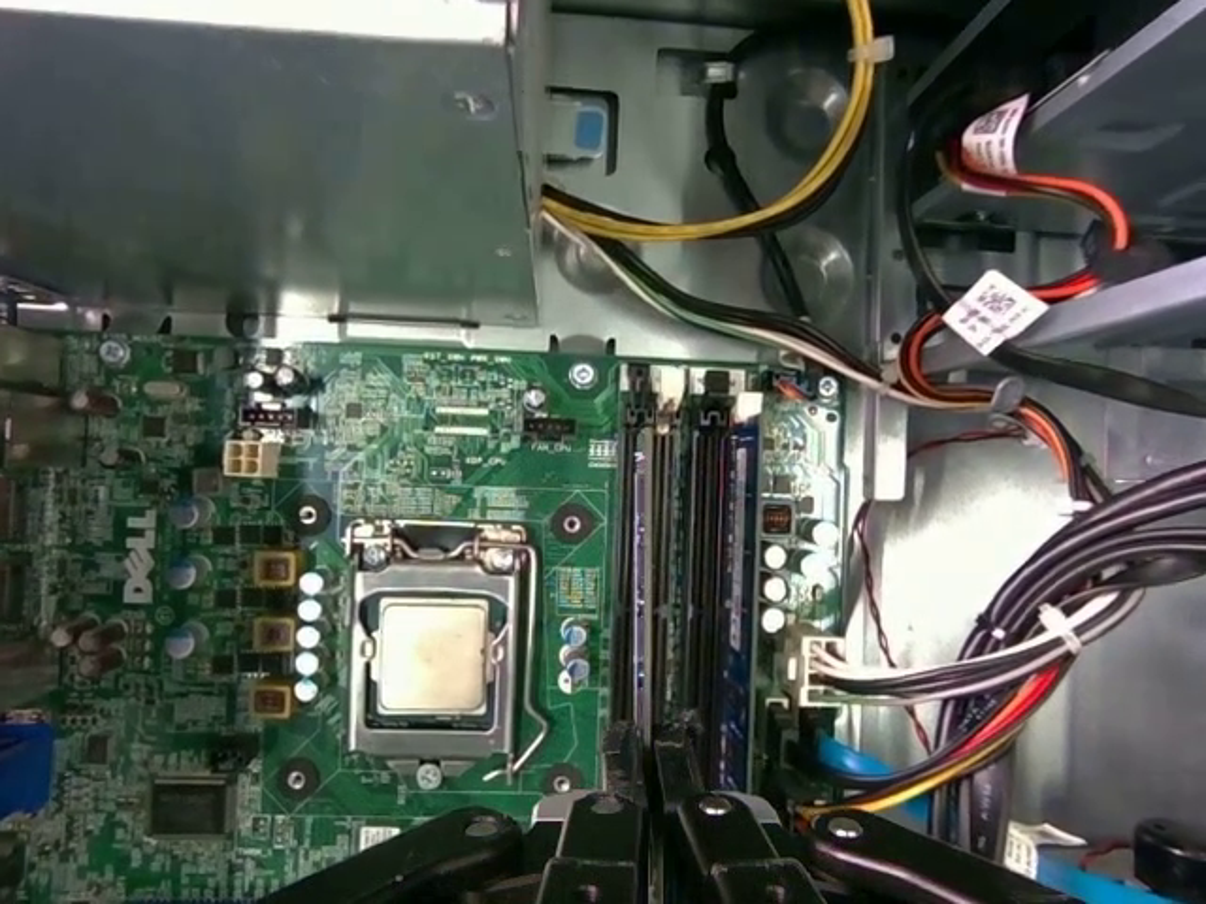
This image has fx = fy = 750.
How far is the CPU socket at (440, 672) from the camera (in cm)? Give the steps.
Real size ≈ 6.7 cm
Endpoints: (440, 522), (440, 761)
Size in the image = 761 - 522 = 239 px
Depth = focal length * real size / size in the image = 750 * 6.7 / 239 = 21.0 cm
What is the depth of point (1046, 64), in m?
0.16
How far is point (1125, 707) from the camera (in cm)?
24.7
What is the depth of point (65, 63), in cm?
8.3
